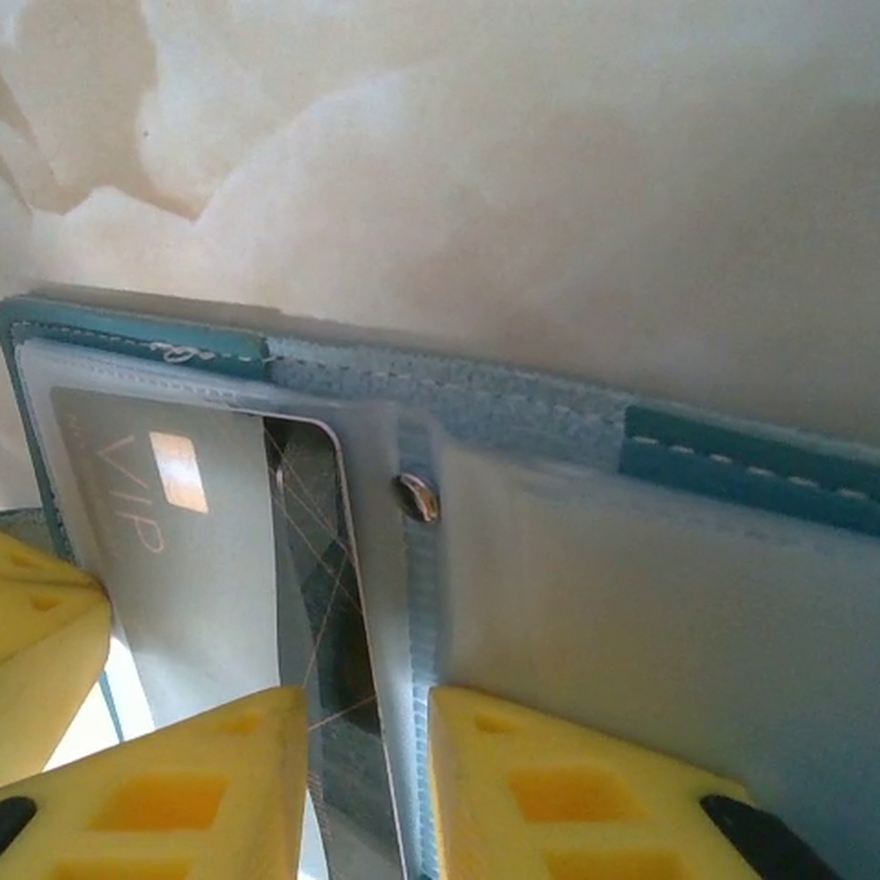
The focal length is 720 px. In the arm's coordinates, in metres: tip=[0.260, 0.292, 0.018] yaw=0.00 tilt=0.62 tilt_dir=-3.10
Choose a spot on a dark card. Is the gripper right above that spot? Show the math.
Dark card: pixel (319, 552)
Spot straight below the gripper: (388, 699)
Error right in the image ~ -0.011 m
Error up in the image ~ 0.019 m
Image right, in the arm's axes = (cos(yaw), sin(yaw)) = (cos(0.00), sin(0.00)) = (1.000, 0.000)
Image up, in the arm's axes = (-sin(yaw), cos(yaw)) = (0.000, 1.000)
Move = error right * image right + error up * image up = -0.011 * (1.000, 0.000) + 0.019 * (0.000, 1.000) = (-0.011, 0.019) m
New position = tip + move = (0.260, 0.292) + (-0.011, 0.019) = (0.249, 0.311) m
Length of the move = sqrt((-0.011)**2 + 0.019**2) = 0.022 m
Lined up (within 0.02 m)? 0.022 >= 0.02, so no
